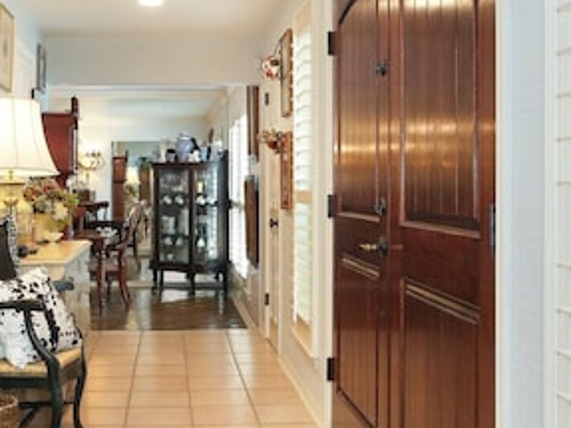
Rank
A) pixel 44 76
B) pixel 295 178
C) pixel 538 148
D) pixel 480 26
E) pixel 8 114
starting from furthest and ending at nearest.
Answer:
pixel 44 76, pixel 295 178, pixel 8 114, pixel 480 26, pixel 538 148

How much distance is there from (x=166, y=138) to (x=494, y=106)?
11.5 meters

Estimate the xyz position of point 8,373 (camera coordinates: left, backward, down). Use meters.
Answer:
(1.12, -2.96, 0.65)

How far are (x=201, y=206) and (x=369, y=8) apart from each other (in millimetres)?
6235

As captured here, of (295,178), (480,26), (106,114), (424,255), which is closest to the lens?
(480,26)

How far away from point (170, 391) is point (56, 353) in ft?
4.41

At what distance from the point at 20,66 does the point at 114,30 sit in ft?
3.53

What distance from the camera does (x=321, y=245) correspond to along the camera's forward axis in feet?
12.1

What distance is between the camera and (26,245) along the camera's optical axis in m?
4.09

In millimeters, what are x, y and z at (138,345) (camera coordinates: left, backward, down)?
(1106, -5583, 984)

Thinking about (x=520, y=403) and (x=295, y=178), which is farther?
(x=295, y=178)

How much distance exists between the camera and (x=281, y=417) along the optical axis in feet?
12.9

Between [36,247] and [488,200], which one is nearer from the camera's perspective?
[488,200]

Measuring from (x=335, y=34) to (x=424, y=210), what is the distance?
55.2 inches

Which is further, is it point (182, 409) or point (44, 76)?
point (44, 76)

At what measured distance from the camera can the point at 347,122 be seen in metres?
3.23

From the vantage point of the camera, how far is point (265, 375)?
4.77 metres

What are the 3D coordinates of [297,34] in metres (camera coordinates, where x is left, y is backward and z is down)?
(-0.06, -4.37, -1.03)

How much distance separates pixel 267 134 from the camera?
5.30 m

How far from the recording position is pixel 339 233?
3405 millimetres

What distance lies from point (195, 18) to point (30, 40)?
1242 millimetres

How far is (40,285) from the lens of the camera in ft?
10.5

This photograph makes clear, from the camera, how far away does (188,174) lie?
9.00m
